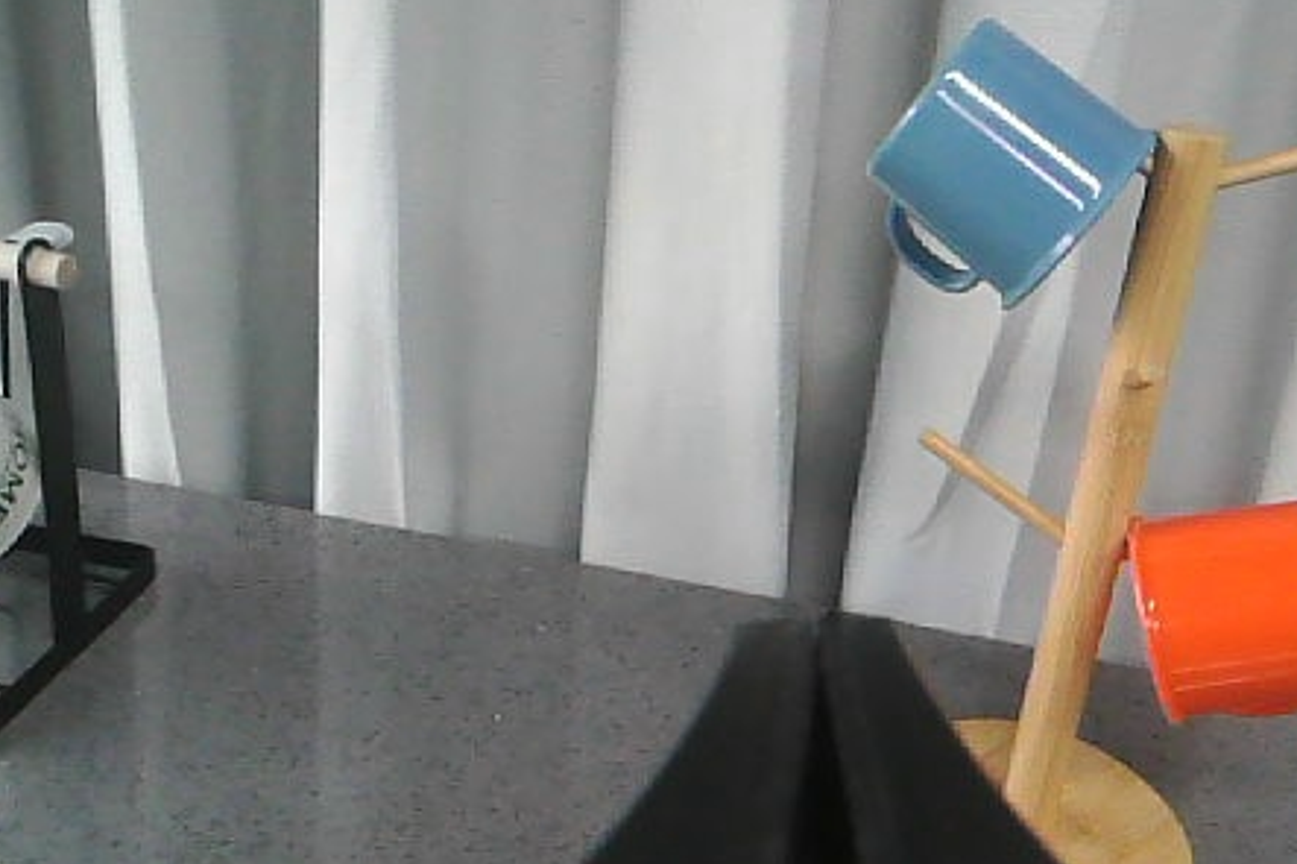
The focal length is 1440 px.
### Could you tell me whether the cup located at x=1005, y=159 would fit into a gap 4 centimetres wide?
No.

